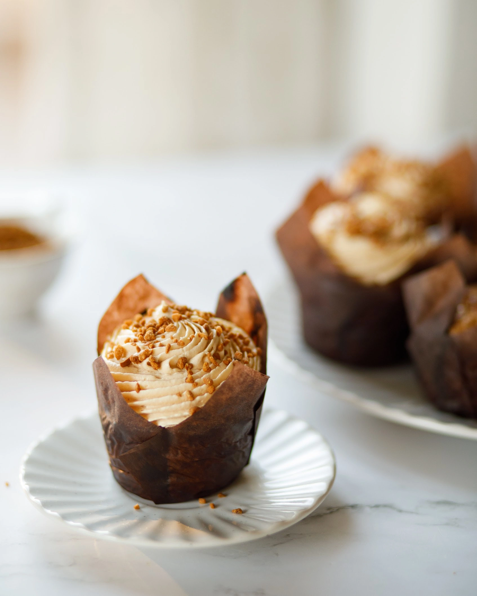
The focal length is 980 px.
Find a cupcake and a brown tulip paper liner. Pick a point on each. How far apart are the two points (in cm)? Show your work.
Cupcake: at (180, 390), depth ≈ 45.4 cm
Brown tulip paper liner: at (196, 435), depth ≈ 45.0 cm
Gap in the image plane ≈ 2.2 cm
Depth gap = 45.4 - 45.0 = 0.4 cm
Straight-line distance = √(gap in the image plane² + depth gap²) = √(2.2² + 0.4²) = 2.2 cm
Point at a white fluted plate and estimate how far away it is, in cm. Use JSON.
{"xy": [189, 524], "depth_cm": 44.4}
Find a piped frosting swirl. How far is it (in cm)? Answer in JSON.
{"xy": [175, 360], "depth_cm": 46.2}
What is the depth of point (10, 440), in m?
0.536
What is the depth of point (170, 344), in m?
0.465
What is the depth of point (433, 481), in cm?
50.4
